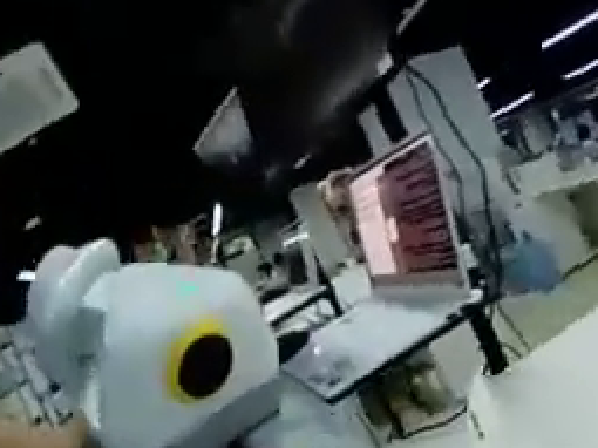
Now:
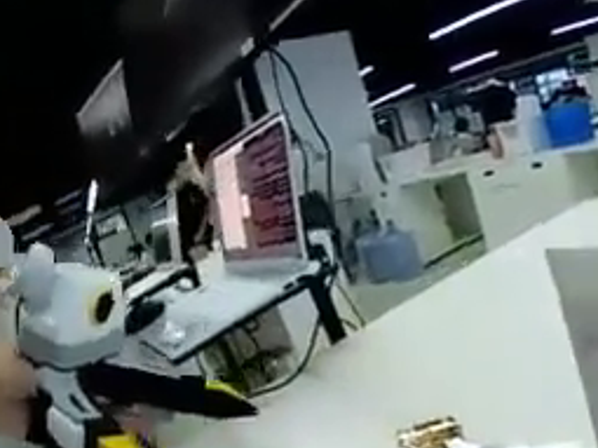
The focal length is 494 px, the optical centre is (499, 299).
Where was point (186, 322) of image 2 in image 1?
[336, 356]
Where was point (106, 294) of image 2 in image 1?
moved
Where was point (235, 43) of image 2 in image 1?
[364, 64]
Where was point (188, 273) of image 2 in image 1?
[327, 294]
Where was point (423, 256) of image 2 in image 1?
[561, 266]
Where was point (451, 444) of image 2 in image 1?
out of view
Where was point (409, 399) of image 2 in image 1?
[595, 441]
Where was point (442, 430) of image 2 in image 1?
out of view
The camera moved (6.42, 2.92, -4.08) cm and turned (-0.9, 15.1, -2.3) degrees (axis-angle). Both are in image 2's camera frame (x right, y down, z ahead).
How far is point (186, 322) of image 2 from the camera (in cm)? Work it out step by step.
In image 1: (336, 356)
Lens distortion: too large to triangulate
Estimated depth ≈ 64.0 cm
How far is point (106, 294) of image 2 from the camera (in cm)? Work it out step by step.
In image 1: it moved, so can't triangulate
Estimated depth ≈ 25.7 cm
